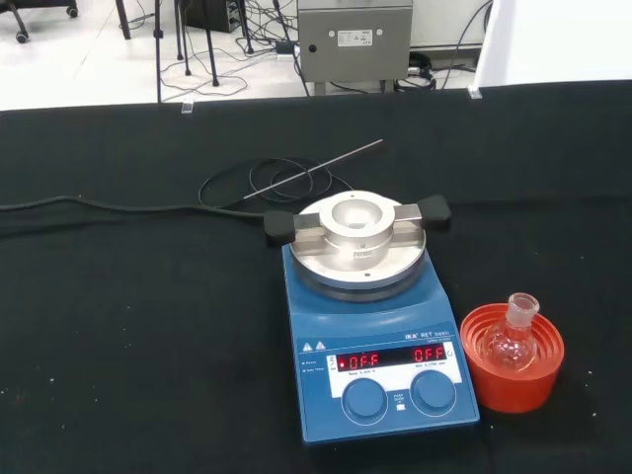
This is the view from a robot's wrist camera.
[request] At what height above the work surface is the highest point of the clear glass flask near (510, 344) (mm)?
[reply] 95
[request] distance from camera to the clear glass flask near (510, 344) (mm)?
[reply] 565
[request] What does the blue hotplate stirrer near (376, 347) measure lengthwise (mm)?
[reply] 246
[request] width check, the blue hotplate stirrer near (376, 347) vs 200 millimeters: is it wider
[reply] no
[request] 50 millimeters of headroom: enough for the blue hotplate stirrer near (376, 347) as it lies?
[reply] no
